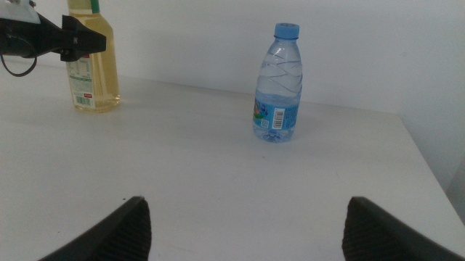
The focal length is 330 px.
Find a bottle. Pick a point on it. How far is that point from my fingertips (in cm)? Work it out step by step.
Where the fingertips would meet: pixel (250, 217), depth ≈ 11.9 cm
Bottle: pixel (278, 90), depth ≈ 45.5 cm
Forward = object depth - fingertip depth = 45.5 - 11.9 = 33.6 cm
Right of the fingertips ≈ 5.8 cm
Down from the fingertips ≈ -8.6 cm
Distance = sqrt(forward^2 + right^2 + down^2) = sqrt(33.6^2 + 5.8^2 + (-8.6)^2) = 35.2 cm
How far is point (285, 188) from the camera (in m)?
0.404
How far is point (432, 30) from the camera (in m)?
0.544
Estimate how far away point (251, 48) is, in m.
0.612
